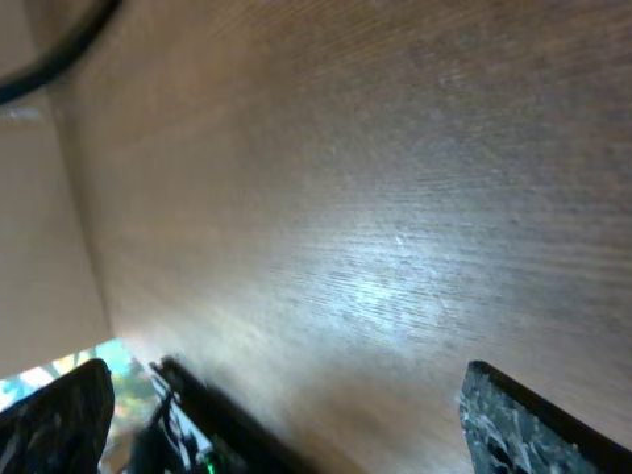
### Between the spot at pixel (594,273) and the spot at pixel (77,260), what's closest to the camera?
the spot at pixel (594,273)

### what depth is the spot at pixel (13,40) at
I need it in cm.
63.6 centimetres

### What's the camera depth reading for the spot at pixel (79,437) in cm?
8.3 centimetres

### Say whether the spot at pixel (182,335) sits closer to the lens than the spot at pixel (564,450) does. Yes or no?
no

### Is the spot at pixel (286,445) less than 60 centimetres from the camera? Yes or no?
yes

